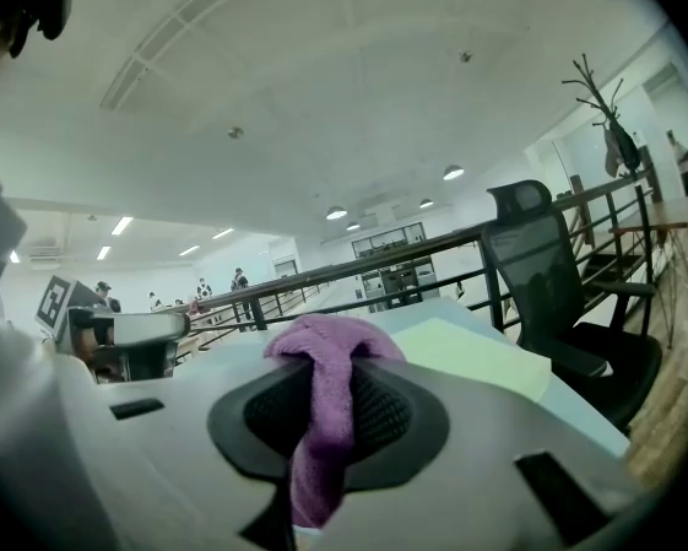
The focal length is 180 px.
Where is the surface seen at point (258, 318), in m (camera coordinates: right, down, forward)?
(-0.570, 0.297, 1.160)

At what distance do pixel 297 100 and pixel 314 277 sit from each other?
9.260 feet

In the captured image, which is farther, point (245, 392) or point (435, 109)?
point (435, 109)

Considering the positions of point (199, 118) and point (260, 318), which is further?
point (199, 118)

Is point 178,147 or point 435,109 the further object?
point 435,109

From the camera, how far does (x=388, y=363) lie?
8.7cm

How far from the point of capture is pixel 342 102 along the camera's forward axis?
230.9cm

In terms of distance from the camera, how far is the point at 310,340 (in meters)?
0.095

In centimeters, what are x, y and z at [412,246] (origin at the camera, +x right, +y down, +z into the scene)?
(35.1, -14.6, 90.7)

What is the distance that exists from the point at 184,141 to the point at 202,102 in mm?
580

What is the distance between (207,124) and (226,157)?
610mm

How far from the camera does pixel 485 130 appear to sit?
2887mm

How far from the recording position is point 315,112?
2.326 m

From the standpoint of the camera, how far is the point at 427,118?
9.688ft

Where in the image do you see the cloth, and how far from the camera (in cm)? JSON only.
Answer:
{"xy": [326, 405], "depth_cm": 8.7}

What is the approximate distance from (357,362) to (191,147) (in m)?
3.157

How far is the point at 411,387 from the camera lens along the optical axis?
67 millimetres

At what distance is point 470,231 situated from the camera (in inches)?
33.07
